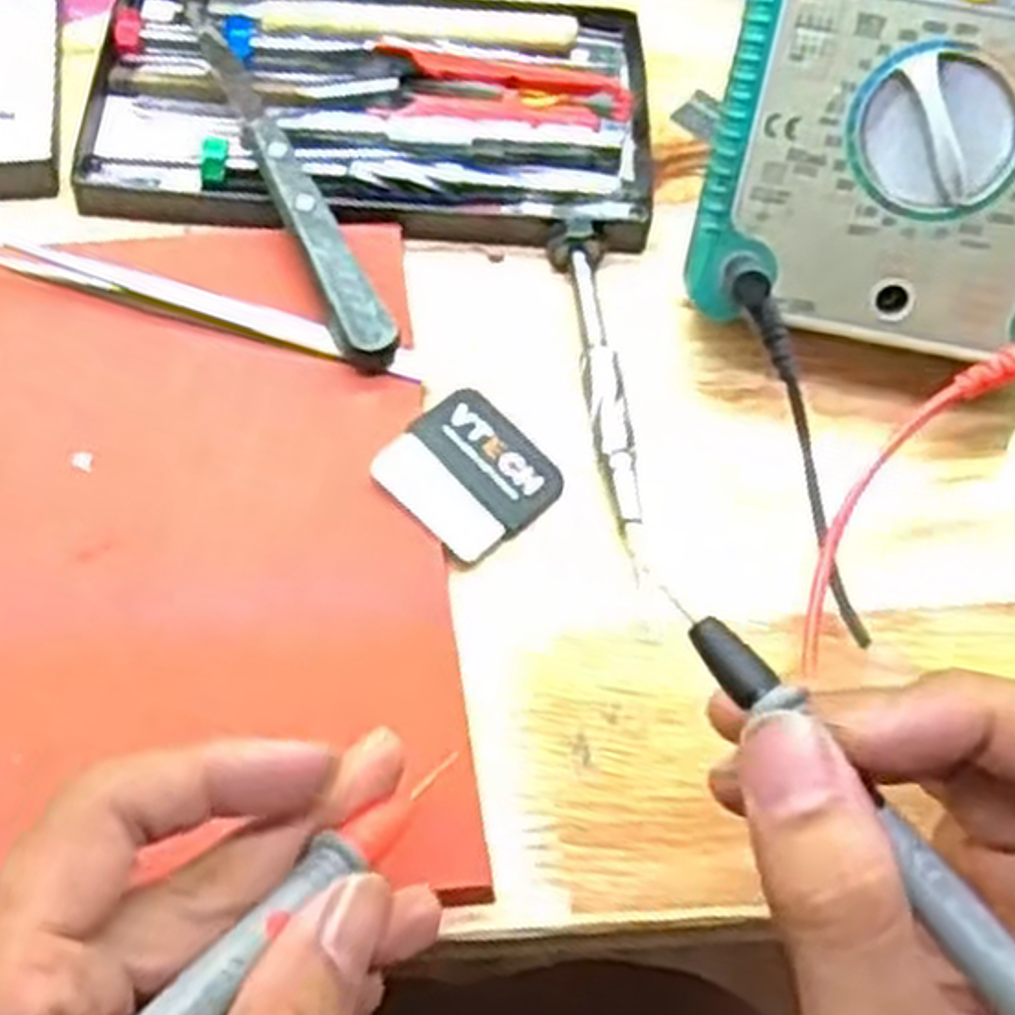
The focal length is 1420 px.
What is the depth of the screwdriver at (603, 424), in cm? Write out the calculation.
Edges: (571, 219), (642, 583)
True size across the line of sight ≈ 10.3 cm
Size in pixels = √((642 − 571)² + (583 − 219)²) = 371 px
Depth = focal length × true size / size in pixels = 1420 × 10.3 / 371 = 39.4 cm
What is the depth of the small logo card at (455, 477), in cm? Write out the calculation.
Edges: (411, 421), (523, 531)
True size across the line of sight ≈ 4.1 cm
Size in pixels = √((523 − 411)² + (531 − 421)²) = 157 px
Depth = focal length × true size / size in pixels = 1420 × 4.1 / 157 = 37.1 cm
